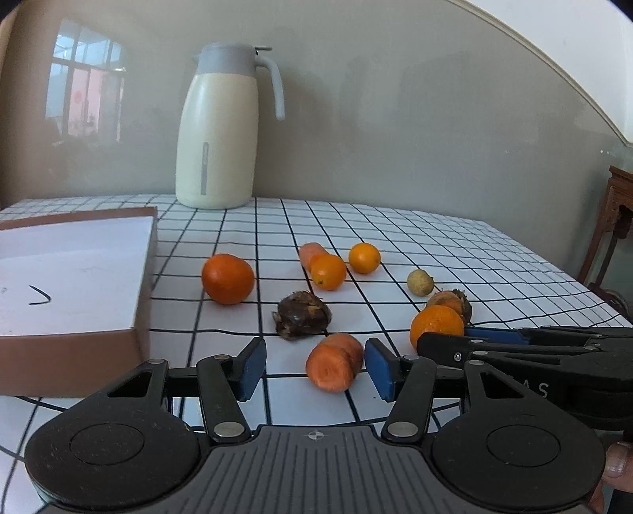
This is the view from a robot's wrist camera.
If something moved straight from the lens to each object at the same pace, which trip, to the cream thermos jug or the round orange seen at (227, 275), would be slower? -> the cream thermos jug
If a photographer sorted just the cream thermos jug and the round orange seen at (227, 275) into near and far layers, would the round orange seen at (227, 275) go in the background or the foreground? -> the foreground
One statement says the cream thermos jug is right of the image centre; another says it is left. Which should be rejected, the second or the first? -> the first
Between saying the cream thermos jug is on the photo's right and saying it is on the photo's left, which is the mistake, the second or the first? -> the first
